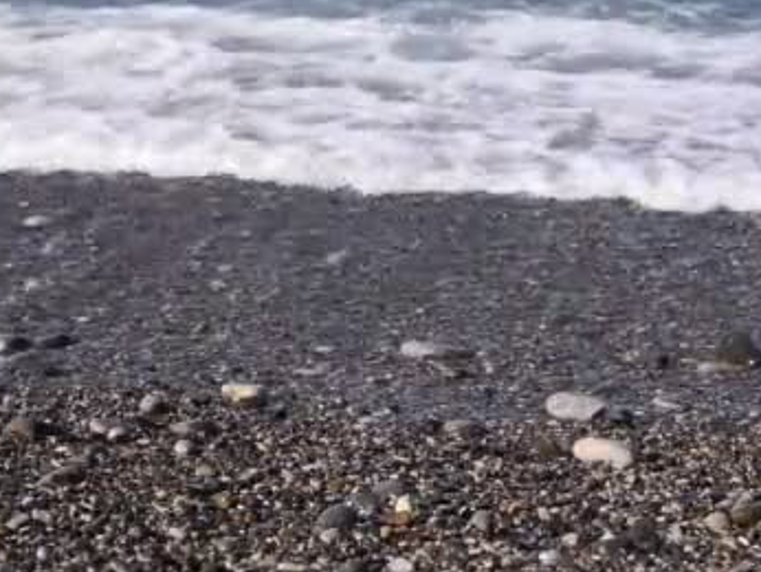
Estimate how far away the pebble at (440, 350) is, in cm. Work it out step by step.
Opposite edges: (398, 349), (473, 353)
Real size ≈ 20.4 cm
Size in the image = sqrt((473 - 398)^2 + (353 - 349)^2) = 75 px
Focal length ≈ 1710 px
Distance from the camera = focal length * real size / size in the image = 1710 * 20.4 / 75 = 465.1 cm
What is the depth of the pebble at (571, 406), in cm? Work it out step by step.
Opposite edges: (544, 403), (605, 408)
Real size ≈ 15.3 cm
Size in the image = sqrt((605 - 544)^2 + (408 - 403)^2) = 61 px
Distance from the camera = focal length * real size / size in the image = 1710 * 15.3 / 61 = 428.9 cm
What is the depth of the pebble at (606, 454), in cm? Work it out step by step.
Opposite edges: (572, 445), (633, 458)
Real size ≈ 14.5 cm
Size in the image = sqrt((633 - 572)^2 + (458 - 445)^2) = 62 px
Distance from the camera = focal length * real size / size in the image = 1710 * 14.5 / 62 = 399.9 cm
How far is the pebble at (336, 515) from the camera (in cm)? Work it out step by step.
Opposite edges: (316, 518), (357, 518)
Real size ≈ 8.5 cm
Size in the image = 357 - 316 = 41 px
Distance from the camera = focal length * real size / size in the image = 1710 * 8.5 / 41 = 354.5 cm
